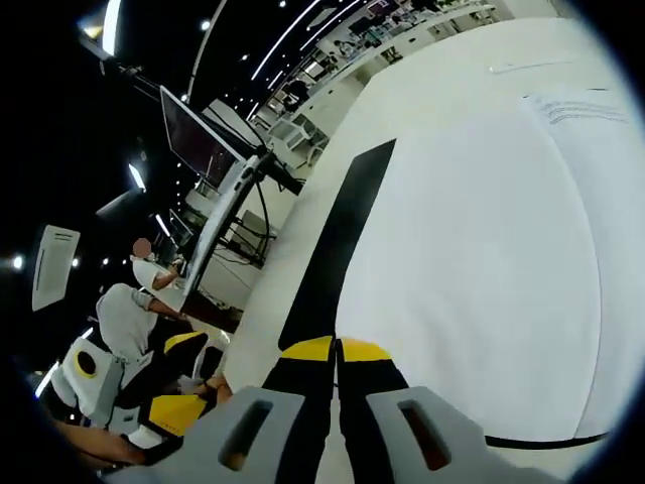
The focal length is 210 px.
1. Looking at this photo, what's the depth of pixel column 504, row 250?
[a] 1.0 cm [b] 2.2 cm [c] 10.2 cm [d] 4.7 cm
c
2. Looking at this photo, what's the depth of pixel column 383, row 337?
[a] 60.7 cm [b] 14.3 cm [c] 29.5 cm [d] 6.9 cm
b
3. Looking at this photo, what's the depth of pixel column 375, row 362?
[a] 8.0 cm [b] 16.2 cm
a
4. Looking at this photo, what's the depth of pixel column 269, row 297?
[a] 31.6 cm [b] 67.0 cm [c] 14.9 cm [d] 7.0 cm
a
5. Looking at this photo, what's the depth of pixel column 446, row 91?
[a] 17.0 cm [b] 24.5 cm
b
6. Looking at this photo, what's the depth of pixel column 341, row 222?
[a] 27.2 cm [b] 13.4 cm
a
